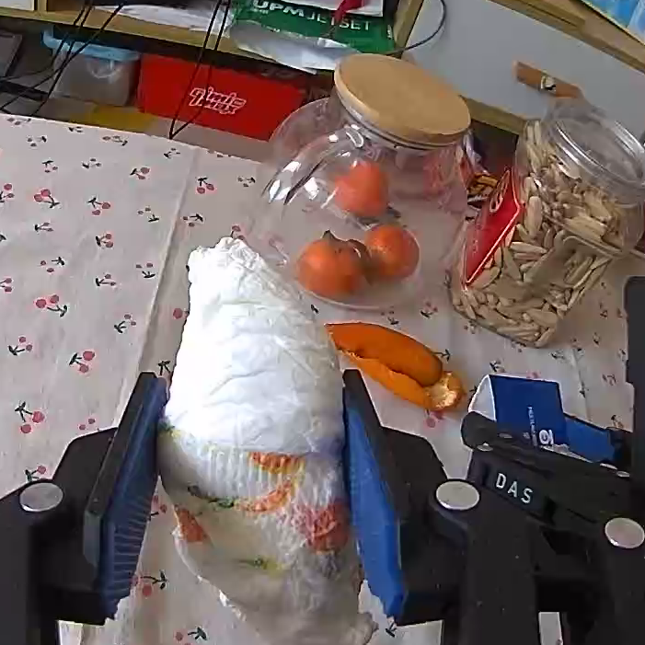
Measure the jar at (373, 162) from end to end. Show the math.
True span ≈ 15.7 cm
Opposite edges: (332, 302), (403, 61)
Span in pixels = √((403 - 332)² + (302 - 61)²) = 251 px
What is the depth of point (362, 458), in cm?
9.3
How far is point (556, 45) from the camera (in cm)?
73.0
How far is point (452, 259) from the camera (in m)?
0.41
